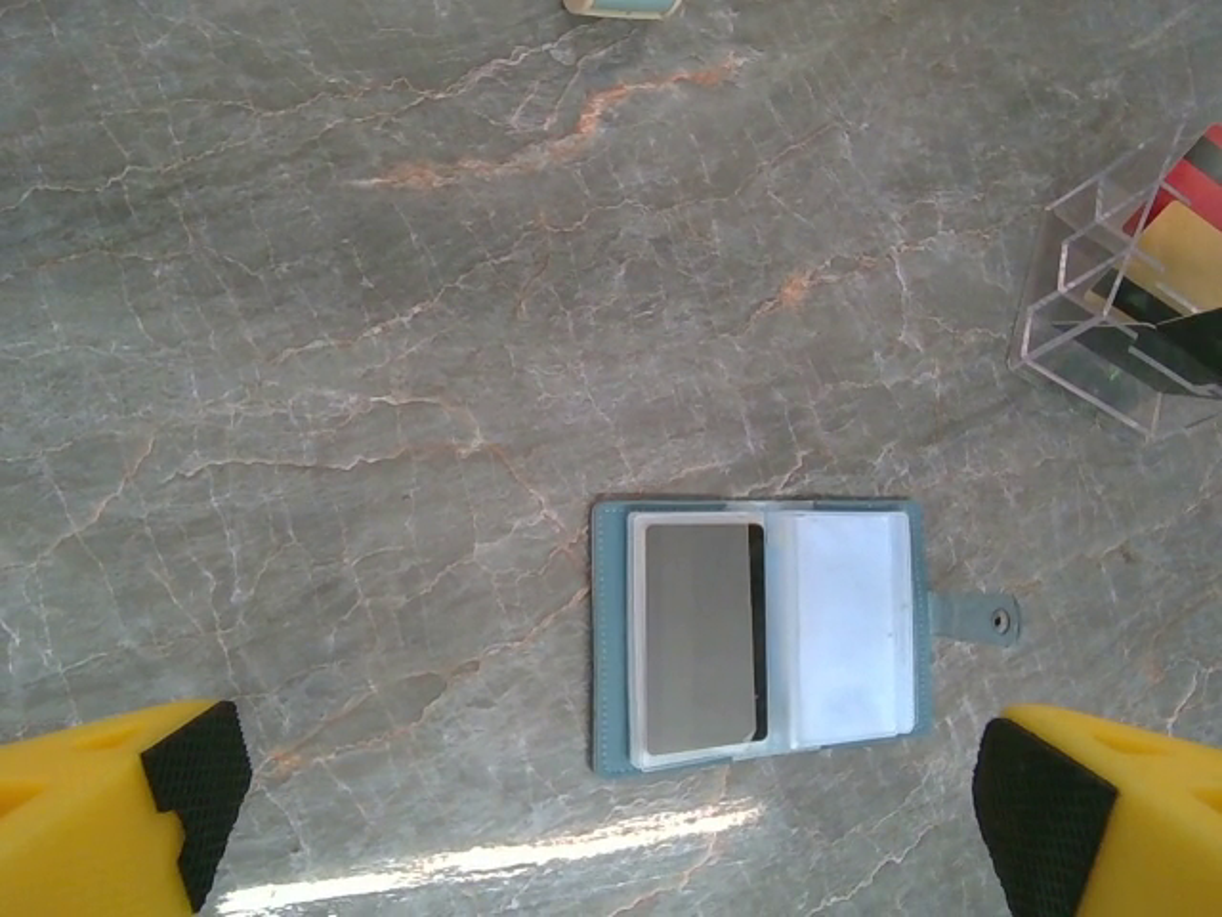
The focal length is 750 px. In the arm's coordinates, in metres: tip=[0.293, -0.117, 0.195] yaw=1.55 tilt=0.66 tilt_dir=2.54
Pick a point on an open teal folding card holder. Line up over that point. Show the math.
Open teal folding card holder: at (841, 631)
Spot straight below the gripper: (410, 606)
Error right in the image ~ 0.174 m
Error up in the image ~ -0.018 m
Image right, in the arm's axes = (cos(yaw), sin(yaw)) = (cos(1.55), sin(1.55)) = (0.021, 1.000)
Image up, in the arm's axes = (-sin(yaw), cos(yaw)) = (-1.000, 0.021)
Move = error right * image right + error up * image up = 0.174 * (0.021, 1.000) + (-0.018) * (-1.000, 0.021) = (0.022, 0.174) m
Goal = tip + move = (0.293, -0.117) + (0.022, 0.174) = (0.315, 0.057) m
Length of the move = sqrt(0.022**2 + 0.174**2) = 0.175 m
Already lined up (within 0.02 m)? 0.175 >= 0.02, so no
